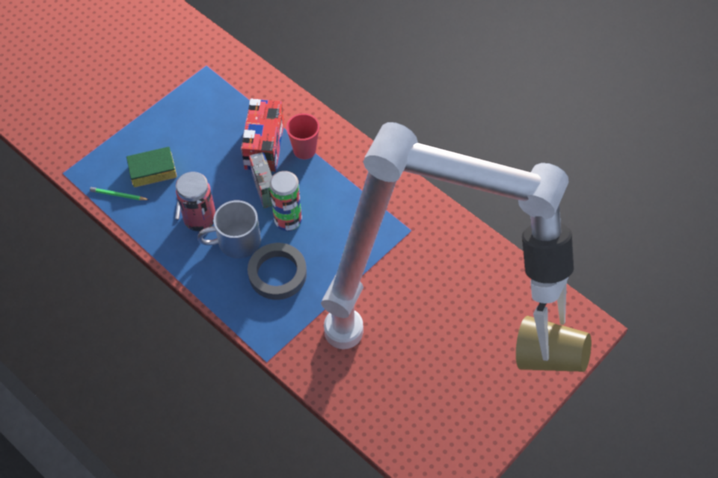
Q1. depth from camera for the can located at <286, 201>
In m, please. Round it.
A1. 2.0

Q2. Find the distance between the cup located at <303, 134> and the camera. In m, please. Round it.
A2. 2.2

Q3. Let me know the depth of point <50, 242>. In m, please. Round it.
A3. 3.1

Q4. please estimate depth for point <137, 198>
In m, please. Round it.
A4. 2.1

Q5. In this picture, how far from the camera is the mug located at <235, 230>? In m, please. Round it.
A5. 2.1

Q6. Depth to point <453, 281>, please. In m, please. Round it.
A6. 2.0

Q7. In this picture, how far from the camera is point <499, 199>? In m, please. Round it.
A7. 3.1

